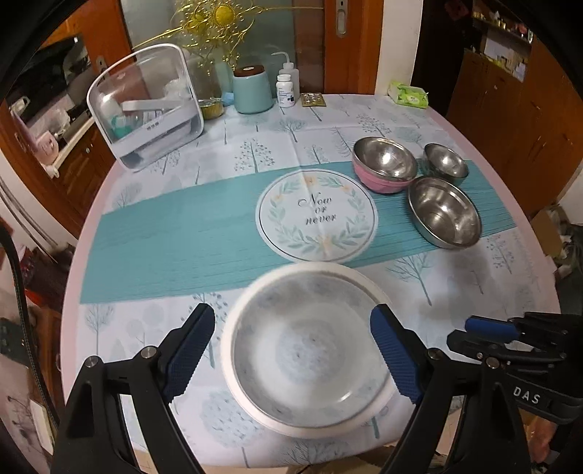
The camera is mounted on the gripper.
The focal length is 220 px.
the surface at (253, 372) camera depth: 22.8 centimetres
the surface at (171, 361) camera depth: 6.9 centimetres
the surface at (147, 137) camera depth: 40.7 centimetres
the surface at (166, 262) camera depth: 33.1 centimetres
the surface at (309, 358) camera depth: 24.0 centimetres
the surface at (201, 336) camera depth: 9.5 centimetres
